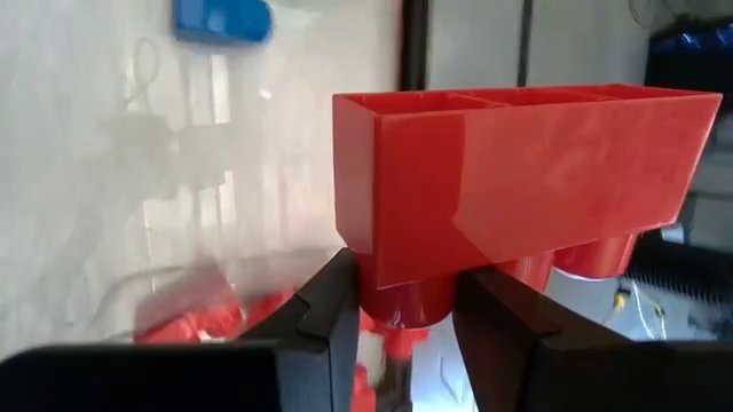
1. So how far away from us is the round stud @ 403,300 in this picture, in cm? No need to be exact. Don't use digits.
Nine centimetres
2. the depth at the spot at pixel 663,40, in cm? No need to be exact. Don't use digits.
Two hundred twenty centimetres
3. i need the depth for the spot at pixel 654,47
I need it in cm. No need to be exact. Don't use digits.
Two hundred twenty-three centimetres
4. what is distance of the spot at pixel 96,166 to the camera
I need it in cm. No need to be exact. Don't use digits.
Twenty-three centimetres
